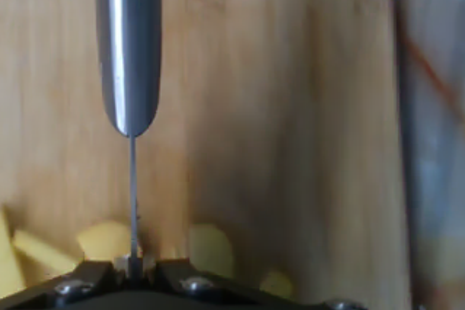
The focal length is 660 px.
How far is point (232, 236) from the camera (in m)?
0.31
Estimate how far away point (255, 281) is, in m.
0.31
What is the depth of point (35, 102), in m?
0.31
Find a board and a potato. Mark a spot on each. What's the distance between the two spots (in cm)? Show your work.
Board: pixel (270, 162), depth ≈ 31.2 cm
Potato: pixel (209, 245), depth ≈ 30.8 cm
Gap across the image ≈ 4.8 cm
Depth gap = 31.2 - 30.8 = 0.4 cm
Straight-line distance = sqrt(gap across the image^2 + depth gap^2) = sqrt(4.8^2 + 0.4^2) = 4.8 cm
